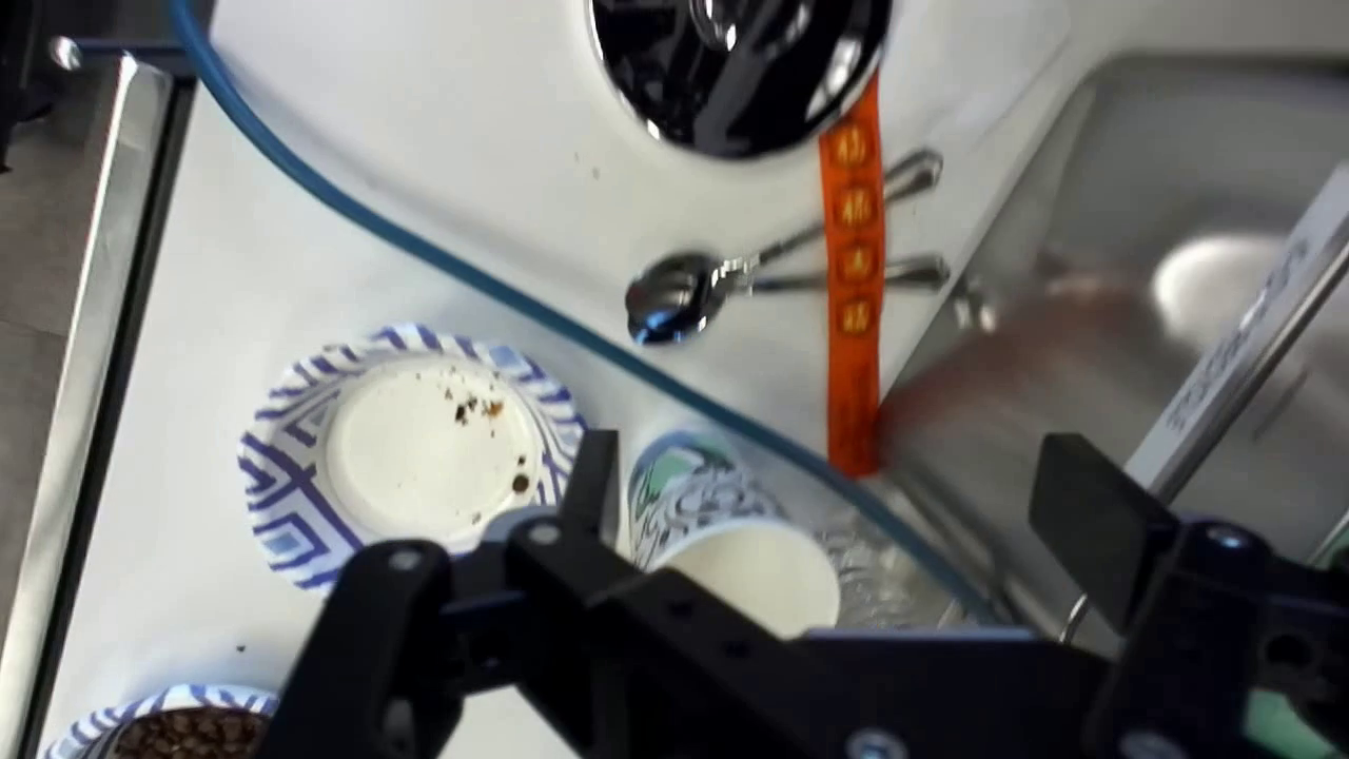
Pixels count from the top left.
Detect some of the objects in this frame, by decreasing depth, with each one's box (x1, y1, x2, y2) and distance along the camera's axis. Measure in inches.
1. metal spoon: [628, 253, 950, 345], 15.6 in
2. patterned paper plate: [238, 325, 585, 591], 14.5 in
3. metal spoon: [625, 149, 943, 344], 13.6 in
4. black round lid: [591, 0, 893, 158], 12.7 in
5. stainless steel sink: [885, 58, 1349, 631], 12.1 in

